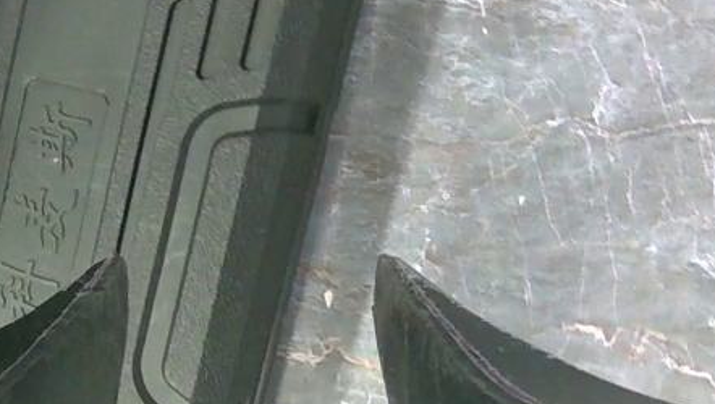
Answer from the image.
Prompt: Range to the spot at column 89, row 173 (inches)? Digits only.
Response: 7.7

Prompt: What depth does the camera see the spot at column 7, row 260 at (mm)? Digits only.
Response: 200

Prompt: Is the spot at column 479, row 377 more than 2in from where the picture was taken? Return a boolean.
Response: true

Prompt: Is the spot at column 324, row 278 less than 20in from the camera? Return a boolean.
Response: true

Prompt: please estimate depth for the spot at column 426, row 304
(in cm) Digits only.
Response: 11.4

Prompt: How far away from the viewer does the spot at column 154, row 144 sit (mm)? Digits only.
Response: 192

